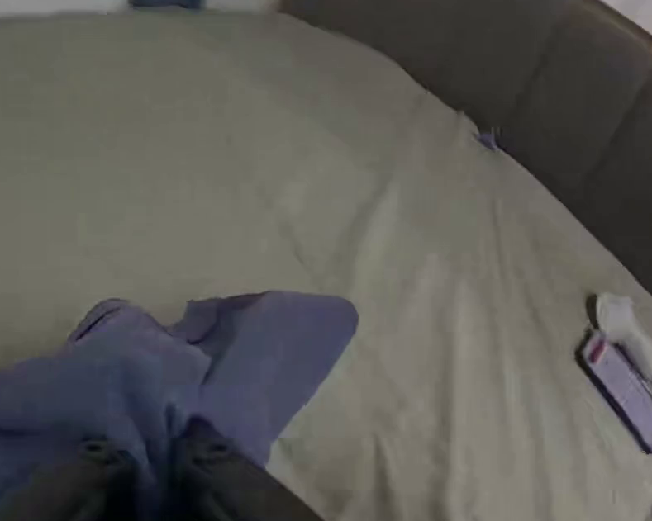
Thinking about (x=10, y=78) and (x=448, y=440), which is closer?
(x=448, y=440)

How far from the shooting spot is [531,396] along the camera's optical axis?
427 mm

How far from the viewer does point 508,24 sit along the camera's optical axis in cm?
67.1

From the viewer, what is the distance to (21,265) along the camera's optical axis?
0.953 feet

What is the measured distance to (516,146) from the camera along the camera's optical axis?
0.713 meters

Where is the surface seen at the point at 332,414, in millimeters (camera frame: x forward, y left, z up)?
(326, -9, -108)

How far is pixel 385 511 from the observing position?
0.966 feet

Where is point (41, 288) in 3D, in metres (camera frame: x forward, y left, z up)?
(0.287, 0.198, -0.023)

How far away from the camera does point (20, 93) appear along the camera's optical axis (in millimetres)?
441

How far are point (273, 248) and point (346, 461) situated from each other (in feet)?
0.627

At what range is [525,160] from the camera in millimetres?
706

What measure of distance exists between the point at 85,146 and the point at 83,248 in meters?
0.147

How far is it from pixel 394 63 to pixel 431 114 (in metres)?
0.172

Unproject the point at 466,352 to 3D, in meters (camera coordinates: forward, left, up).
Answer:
(0.423, -0.131, -0.083)

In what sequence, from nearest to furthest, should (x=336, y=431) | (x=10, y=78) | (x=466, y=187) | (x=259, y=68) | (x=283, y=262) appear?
(x=336, y=431), (x=283, y=262), (x=10, y=78), (x=466, y=187), (x=259, y=68)

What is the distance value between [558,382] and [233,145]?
431 millimetres

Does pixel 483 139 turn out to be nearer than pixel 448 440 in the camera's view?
No

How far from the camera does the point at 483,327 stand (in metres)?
0.455

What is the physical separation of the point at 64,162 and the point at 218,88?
0.887 feet

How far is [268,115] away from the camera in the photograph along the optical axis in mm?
580

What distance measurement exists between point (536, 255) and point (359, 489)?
401 mm

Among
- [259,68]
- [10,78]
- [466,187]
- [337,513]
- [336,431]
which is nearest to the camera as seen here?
[337,513]

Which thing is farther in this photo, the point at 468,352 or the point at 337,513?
the point at 468,352
